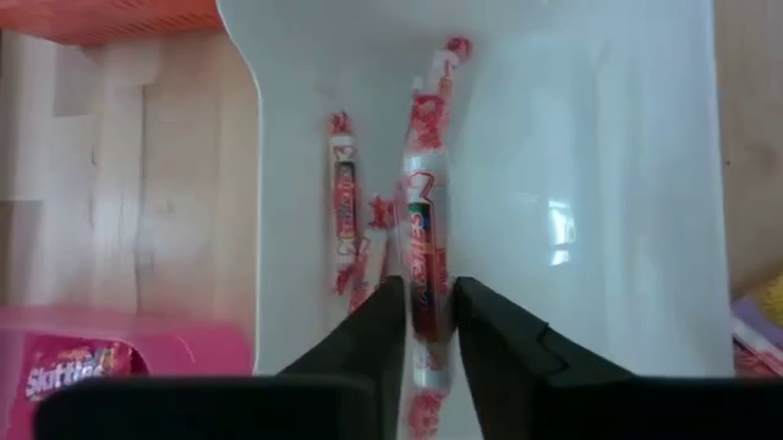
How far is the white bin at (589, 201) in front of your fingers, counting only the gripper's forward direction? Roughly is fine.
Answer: 6 cm
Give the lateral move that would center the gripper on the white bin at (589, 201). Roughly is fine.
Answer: right 7 cm
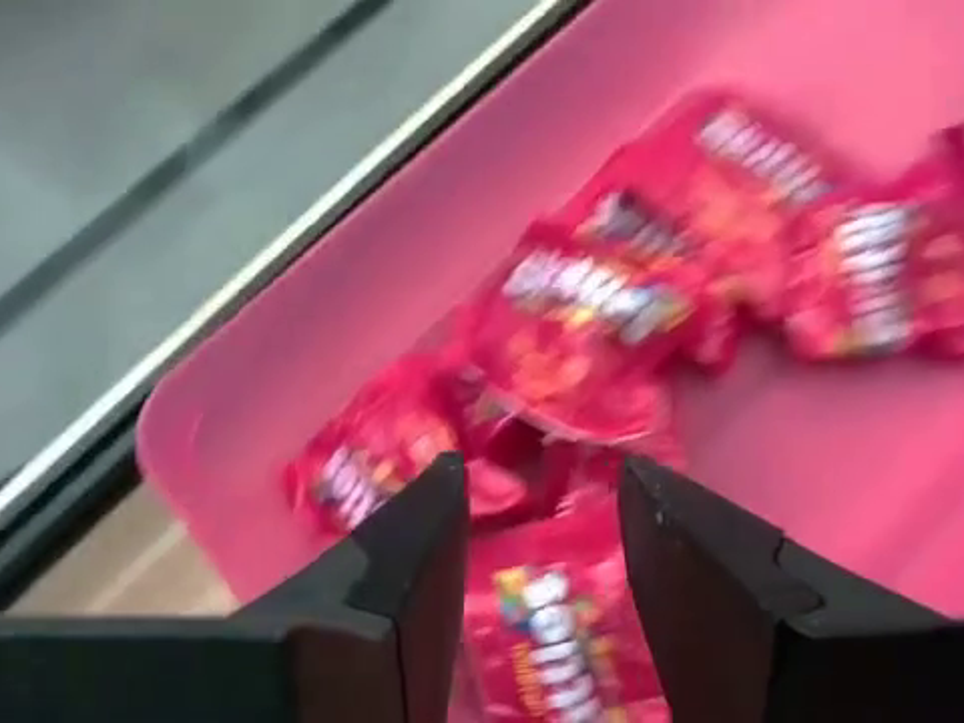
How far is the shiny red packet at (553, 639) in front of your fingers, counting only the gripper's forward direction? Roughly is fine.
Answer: 4 cm
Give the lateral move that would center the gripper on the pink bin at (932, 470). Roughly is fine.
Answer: right 13 cm
